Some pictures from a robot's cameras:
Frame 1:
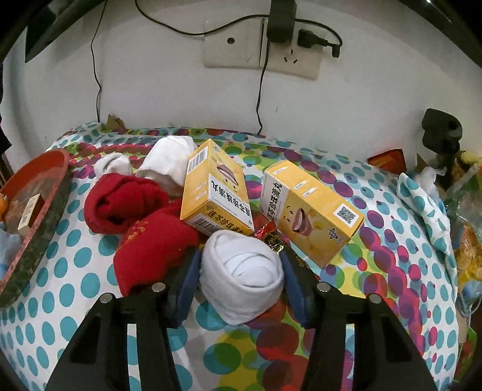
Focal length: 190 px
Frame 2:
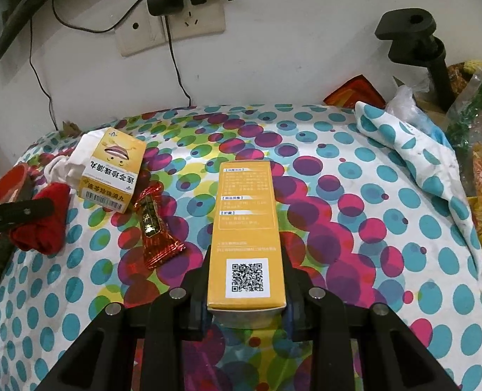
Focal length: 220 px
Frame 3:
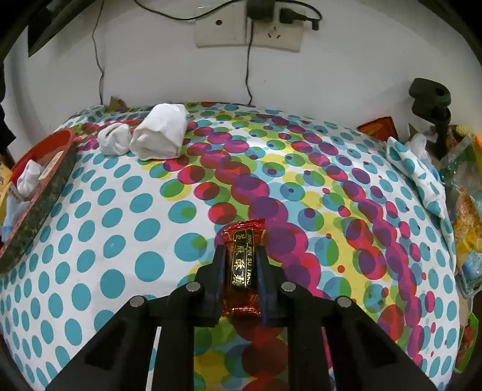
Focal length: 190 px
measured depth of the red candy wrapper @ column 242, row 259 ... 0.101 m.
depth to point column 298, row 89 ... 0.188 m.
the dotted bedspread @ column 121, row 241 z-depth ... 0.112 m.
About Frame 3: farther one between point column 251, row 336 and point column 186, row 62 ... Point column 186, row 62.
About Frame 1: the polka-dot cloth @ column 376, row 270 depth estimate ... 0.117 m.
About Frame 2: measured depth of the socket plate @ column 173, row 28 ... 0.176 m.
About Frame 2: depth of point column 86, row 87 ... 0.267 m.
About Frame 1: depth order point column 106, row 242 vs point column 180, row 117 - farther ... Point column 180, row 117.
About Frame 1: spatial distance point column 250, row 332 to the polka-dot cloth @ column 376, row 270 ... 0.111 m.
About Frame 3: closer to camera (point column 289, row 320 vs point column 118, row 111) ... Point column 289, row 320.
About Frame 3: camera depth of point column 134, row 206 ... 0.132 m.
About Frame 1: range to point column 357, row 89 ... 0.152 m.
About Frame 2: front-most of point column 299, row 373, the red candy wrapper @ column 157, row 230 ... Point column 299, row 373.
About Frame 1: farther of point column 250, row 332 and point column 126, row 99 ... Point column 126, row 99.
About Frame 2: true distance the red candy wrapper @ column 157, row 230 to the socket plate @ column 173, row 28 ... 0.210 m.
